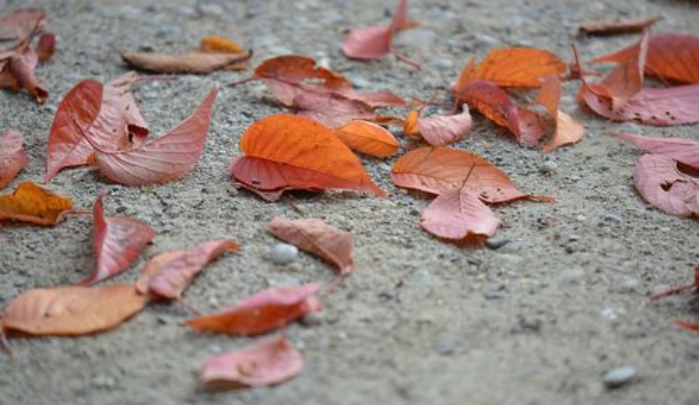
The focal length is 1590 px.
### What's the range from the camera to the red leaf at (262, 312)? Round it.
The depth is 73 centimeters.

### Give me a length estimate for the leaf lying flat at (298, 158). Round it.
About 8 centimeters, I think.

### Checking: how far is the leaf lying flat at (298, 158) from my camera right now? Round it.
I'd say 83 centimeters.

